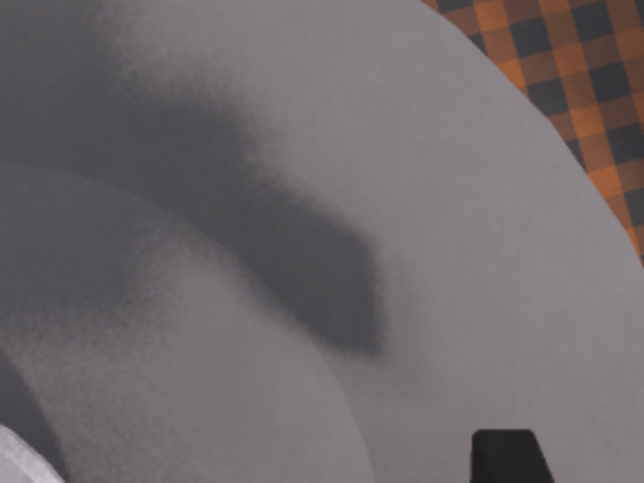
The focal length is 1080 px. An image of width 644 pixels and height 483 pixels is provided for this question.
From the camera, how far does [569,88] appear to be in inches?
7.97

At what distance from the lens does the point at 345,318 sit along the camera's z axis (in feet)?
0.641

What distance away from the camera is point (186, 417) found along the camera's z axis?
0.647ft

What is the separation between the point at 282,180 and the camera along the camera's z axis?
0.631ft

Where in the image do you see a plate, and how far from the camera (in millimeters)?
(112, 260), 197 millimeters

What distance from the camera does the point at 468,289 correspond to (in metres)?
0.191
